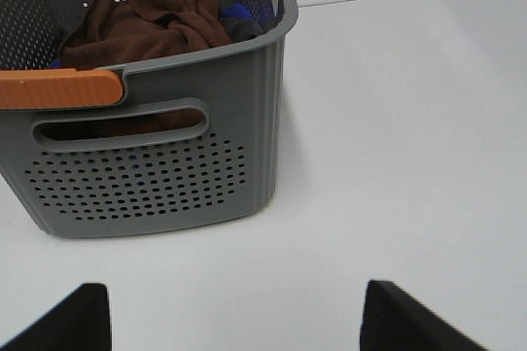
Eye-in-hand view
Select right or left: which side of the gripper is the grey perforated basket near (207, 172) on in the image?
A) left B) right
=> A
To reach the orange handle near (59, 88), does the grey perforated basket near (207, 172) need to go left or right, judging by the image?
A) right B) left
=> B
In the image, to move the orange handle near (59, 88) to the grey perforated basket near (207, 172), is the direction down or up?
A) up B) down
=> B
